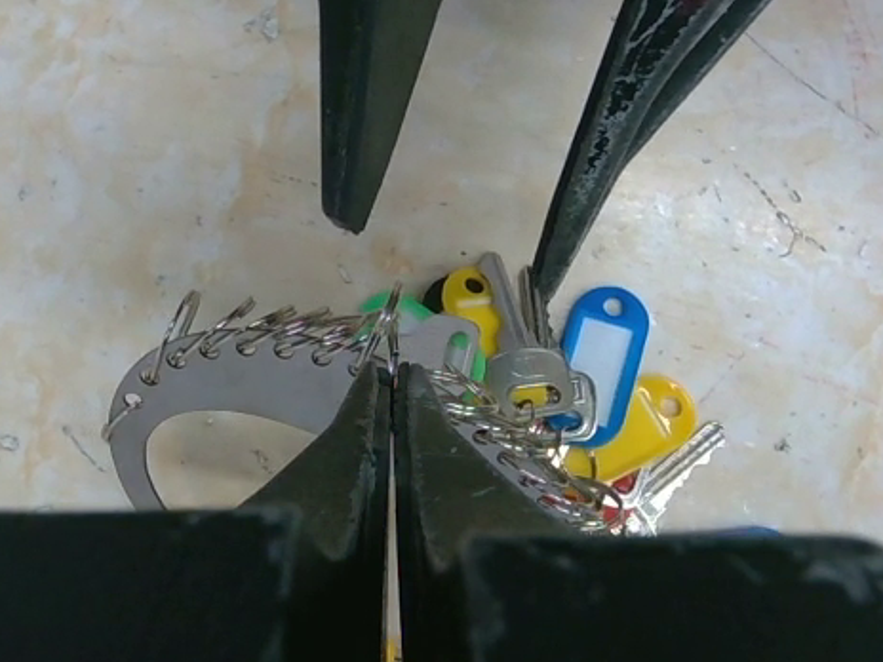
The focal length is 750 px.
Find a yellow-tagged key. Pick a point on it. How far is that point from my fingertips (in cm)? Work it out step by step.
Where the fingertips would meet: at (397, 386), depth ≈ 14.9 cm
Yellow-tagged key: at (659, 421), depth ≈ 20.8 cm
Ahead = object depth − fingertip depth = 20.8 − 14.9 = 5.9 cm
Right of the fingertips ≈ 7.4 cm
Down from the fingertips ≈ 1.8 cm
Straight-line distance = √(ahead² + right² + down²) = √(5.9² + 7.4² + 1.8²) = 9.6 cm
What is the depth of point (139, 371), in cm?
16.2
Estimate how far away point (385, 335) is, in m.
0.156
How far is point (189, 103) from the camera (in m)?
0.240
